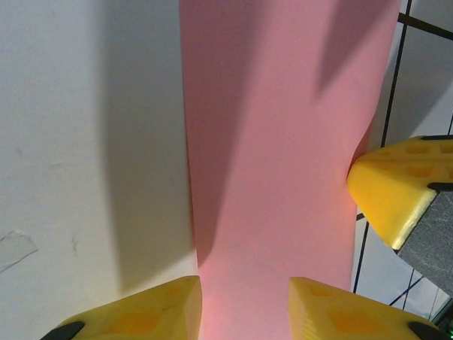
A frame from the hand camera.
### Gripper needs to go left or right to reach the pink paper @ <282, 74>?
Right, I think.

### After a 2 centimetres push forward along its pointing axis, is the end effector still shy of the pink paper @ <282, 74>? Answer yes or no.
Yes

